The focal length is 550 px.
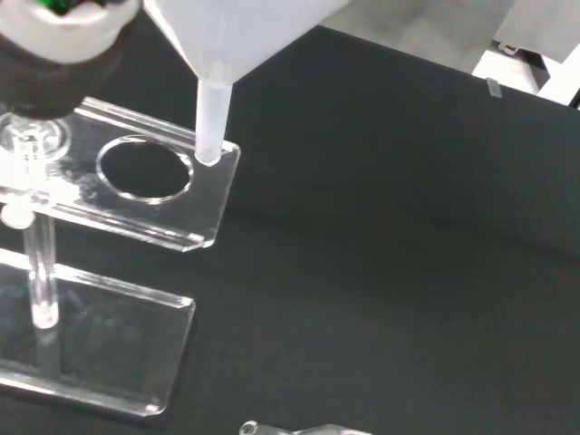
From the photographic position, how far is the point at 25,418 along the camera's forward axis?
36.0 centimetres

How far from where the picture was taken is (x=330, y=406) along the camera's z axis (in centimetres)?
42.7

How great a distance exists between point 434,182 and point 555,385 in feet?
0.82

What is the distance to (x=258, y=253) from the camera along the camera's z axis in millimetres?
502

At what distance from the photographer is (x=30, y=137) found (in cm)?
26.9

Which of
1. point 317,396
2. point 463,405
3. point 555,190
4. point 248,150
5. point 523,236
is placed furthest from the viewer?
point 555,190

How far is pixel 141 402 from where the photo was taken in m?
0.39

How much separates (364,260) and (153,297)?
204mm

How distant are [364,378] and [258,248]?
0.15m

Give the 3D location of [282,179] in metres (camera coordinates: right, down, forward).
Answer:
(-0.011, -0.040, 0.574)

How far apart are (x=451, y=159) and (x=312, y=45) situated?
0.814 feet

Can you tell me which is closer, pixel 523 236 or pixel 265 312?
pixel 265 312

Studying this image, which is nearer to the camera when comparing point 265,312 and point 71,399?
point 71,399

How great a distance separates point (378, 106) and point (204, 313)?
39.1cm

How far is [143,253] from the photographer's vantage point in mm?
467

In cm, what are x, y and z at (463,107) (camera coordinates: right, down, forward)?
(23.7, -15.5, 77.4)

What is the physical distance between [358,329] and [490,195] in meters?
0.28

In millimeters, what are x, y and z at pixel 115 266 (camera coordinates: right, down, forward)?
(-144, 39, 451)

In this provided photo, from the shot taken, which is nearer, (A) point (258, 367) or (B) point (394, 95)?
(A) point (258, 367)

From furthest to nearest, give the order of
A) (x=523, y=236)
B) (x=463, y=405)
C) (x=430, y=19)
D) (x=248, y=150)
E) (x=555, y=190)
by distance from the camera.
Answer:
(x=430, y=19) → (x=555, y=190) → (x=523, y=236) → (x=248, y=150) → (x=463, y=405)

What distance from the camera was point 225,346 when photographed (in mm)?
433

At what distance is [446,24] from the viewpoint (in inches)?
47.31

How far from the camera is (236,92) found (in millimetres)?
645
